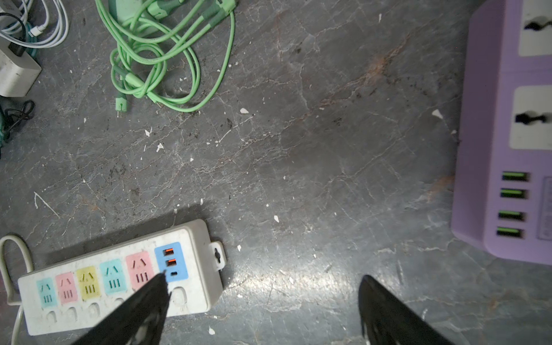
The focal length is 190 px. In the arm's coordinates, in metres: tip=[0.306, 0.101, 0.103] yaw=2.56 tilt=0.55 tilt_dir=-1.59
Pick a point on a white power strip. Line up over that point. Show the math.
White power strip: at (113, 280)
Spot straight below the gripper: (292, 228)
Error right in the image: about -0.192 m
Error up in the image: about -0.061 m
Image right, in the arm's axes = (cos(yaw), sin(yaw)) = (cos(2.56), sin(2.56)) = (-0.836, 0.549)
Image up, in the arm's axes = (-sin(yaw), cos(yaw)) = (-0.549, -0.836)
Move = error right * image right + error up * image up = -0.192 * (-0.836, 0.549) + (-0.061) * (-0.549, -0.836) = (0.194, -0.054) m
Goal = tip + move = (0.306, 0.101) + (0.194, -0.054) = (0.500, 0.047) m
Length of the move = sqrt(0.194^2 + (-0.054)^2) = 0.201 m
Lined up before moving (within 0.02 m)? 0.201 >= 0.02, so no
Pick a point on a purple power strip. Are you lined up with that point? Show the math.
Purple power strip: at (489, 149)
Spot straight below the gripper: (292, 228)
Error right in the image: about 0.126 m
Error up in the image: about 0.064 m
Image right, in the arm's axes = (cos(yaw), sin(yaw)) = (cos(2.56), sin(2.56)) = (-0.836, 0.549)
Image up, in the arm's axes = (-sin(yaw), cos(yaw)) = (-0.549, -0.836)
Move = error right * image right + error up * image up = 0.126 * (-0.836, 0.549) + 0.064 * (-0.549, -0.836) = (-0.140, 0.016) m
Goal = tip + move = (0.306, 0.101) + (-0.140, 0.016) = (0.166, 0.117) m
Length of the move = sqrt((-0.140)^2 + 0.016^2) = 0.141 m
Lined up (within 0.02 m)? 0.141 >= 0.02, so no
